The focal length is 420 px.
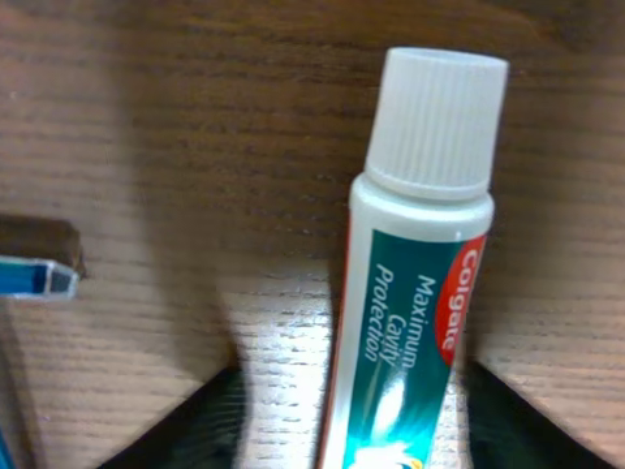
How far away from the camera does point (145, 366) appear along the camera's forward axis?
0.313ft

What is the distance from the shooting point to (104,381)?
9.8cm

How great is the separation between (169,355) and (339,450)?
0.041m

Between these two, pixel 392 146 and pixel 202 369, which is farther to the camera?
pixel 202 369

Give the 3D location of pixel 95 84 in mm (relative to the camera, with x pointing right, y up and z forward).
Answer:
(-35, 25, 72)

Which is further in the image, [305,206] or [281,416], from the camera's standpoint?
[281,416]

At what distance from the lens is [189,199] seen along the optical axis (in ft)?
0.259

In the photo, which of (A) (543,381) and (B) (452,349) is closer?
(B) (452,349)

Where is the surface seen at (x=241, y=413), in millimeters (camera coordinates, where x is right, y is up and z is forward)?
(-15, -38, 90)

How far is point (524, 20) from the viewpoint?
64mm

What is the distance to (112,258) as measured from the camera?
85mm

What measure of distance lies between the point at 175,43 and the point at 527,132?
0.061 m

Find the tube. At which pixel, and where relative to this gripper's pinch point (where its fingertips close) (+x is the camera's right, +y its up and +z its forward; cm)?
(413, 287), offset (0.8, 2.6, -3.5)

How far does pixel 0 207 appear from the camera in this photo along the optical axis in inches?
3.20

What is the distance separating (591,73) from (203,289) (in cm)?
8.1

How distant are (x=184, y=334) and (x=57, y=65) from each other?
54 millimetres

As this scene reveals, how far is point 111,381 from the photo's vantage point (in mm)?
98

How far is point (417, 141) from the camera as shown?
0.055 meters
